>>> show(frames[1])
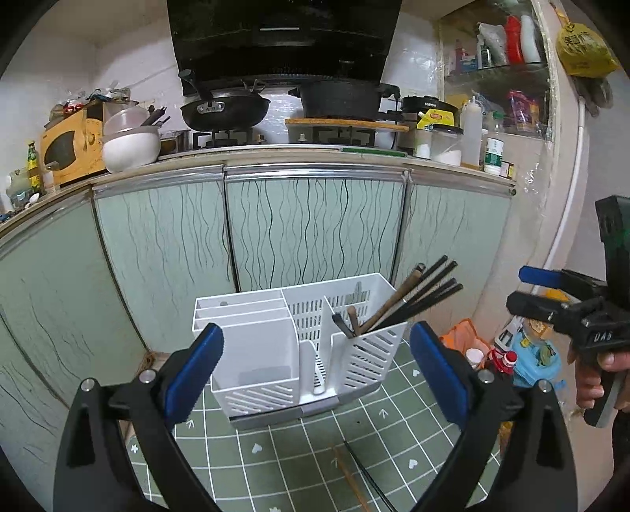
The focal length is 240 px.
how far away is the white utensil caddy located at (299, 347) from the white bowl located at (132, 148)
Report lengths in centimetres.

About 63.8 cm.

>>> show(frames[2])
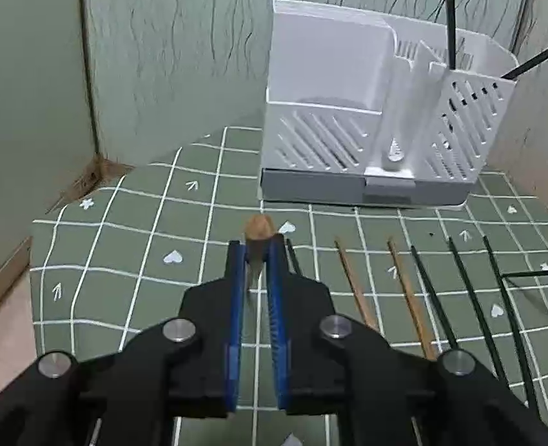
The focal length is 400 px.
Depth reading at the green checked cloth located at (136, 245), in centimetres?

About 33.1 cm.

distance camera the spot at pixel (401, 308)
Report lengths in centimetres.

About 32.0 cm.

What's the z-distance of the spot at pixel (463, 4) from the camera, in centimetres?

About 57.4 cm.

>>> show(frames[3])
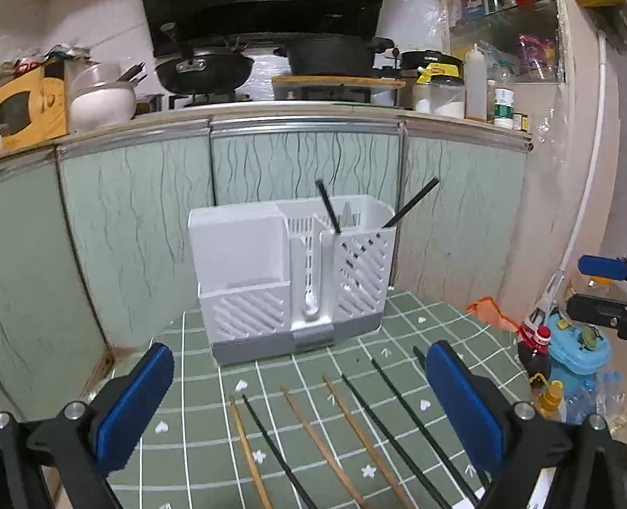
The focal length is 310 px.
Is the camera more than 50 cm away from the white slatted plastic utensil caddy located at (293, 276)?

Nope.

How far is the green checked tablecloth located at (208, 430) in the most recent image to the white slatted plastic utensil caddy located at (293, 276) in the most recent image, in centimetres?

About 19.8 cm.

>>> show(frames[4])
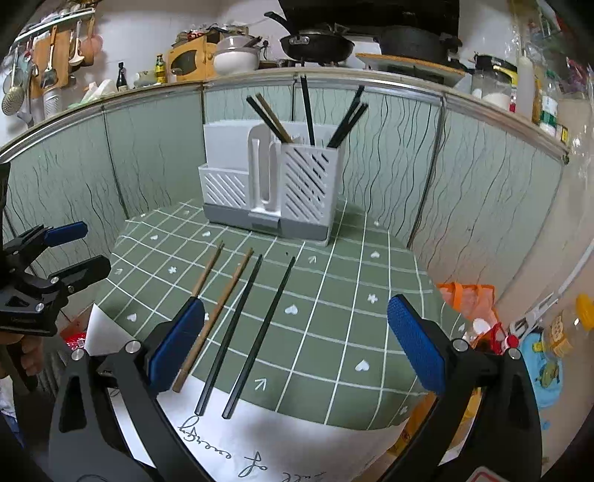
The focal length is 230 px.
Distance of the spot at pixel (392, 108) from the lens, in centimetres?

About 50.7 cm.

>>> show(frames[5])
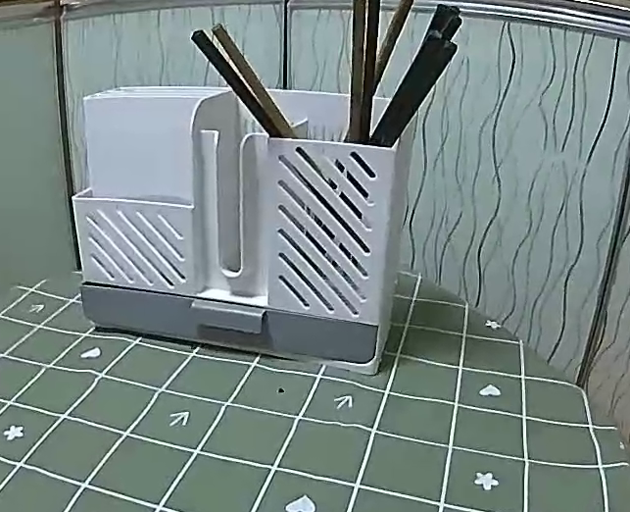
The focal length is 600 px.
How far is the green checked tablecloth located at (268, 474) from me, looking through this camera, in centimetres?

About 32.0 cm.

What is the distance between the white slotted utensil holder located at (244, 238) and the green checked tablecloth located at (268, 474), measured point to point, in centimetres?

About 16.2 cm.

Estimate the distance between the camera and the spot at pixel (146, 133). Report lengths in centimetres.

About 42.2 cm.

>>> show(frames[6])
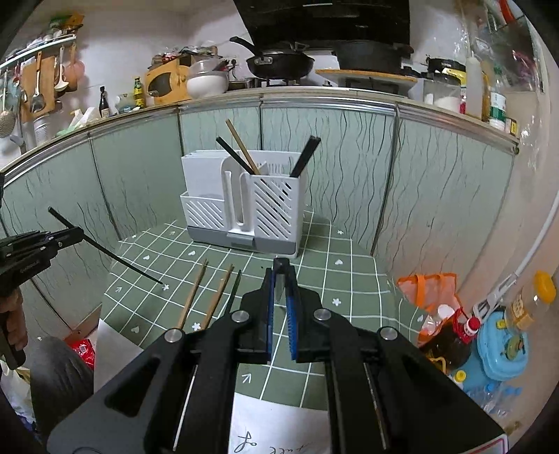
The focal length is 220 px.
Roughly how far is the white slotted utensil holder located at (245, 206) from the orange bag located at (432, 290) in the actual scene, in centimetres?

About 62.2 cm.

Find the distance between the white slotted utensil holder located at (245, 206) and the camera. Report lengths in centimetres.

About 37.9 cm.

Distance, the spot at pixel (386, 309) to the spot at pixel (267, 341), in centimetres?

About 29.5 cm.

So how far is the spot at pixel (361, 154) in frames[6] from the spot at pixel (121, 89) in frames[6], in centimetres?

About 143.1 cm.

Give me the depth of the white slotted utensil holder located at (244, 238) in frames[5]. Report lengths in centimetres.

About 41.0 cm.

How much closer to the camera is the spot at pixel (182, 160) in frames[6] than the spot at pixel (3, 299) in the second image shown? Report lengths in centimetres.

34.5 cm.

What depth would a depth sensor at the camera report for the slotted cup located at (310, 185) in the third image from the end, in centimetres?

About 32.4 cm.

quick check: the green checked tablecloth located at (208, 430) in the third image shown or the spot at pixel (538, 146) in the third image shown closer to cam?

The green checked tablecloth located at (208, 430) in the third image shown.

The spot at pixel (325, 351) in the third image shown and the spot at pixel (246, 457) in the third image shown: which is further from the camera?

The spot at pixel (325, 351) in the third image shown.

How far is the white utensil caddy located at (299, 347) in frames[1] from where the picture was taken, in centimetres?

About 23.9 cm.

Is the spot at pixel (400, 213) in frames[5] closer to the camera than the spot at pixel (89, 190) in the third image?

Yep.

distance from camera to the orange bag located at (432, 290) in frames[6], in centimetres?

About 53.1 cm.

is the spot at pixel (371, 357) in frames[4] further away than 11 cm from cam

Yep.

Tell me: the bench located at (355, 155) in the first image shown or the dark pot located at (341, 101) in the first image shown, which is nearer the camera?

The bench.

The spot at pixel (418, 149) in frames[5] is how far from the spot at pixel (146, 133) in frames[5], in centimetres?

About 40.9 cm.

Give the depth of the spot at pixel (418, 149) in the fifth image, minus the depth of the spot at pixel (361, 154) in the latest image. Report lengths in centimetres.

14.6 cm.

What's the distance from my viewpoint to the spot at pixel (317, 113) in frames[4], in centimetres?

About 62.4 cm.

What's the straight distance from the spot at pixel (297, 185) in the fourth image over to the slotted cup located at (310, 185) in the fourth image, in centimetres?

About 2.0 cm.

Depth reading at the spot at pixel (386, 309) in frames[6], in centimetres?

About 28.8 cm.

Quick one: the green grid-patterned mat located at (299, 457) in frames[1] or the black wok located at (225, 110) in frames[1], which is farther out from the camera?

The black wok.

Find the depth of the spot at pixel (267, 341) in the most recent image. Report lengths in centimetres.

About 6.9 cm.

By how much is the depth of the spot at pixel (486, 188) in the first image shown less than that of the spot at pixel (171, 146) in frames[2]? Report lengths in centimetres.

33.9 cm.

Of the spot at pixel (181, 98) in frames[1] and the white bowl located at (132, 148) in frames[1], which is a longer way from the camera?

The spot at pixel (181, 98) in frames[1].

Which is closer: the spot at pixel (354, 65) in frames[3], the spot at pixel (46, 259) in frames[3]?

The spot at pixel (46, 259) in frames[3].

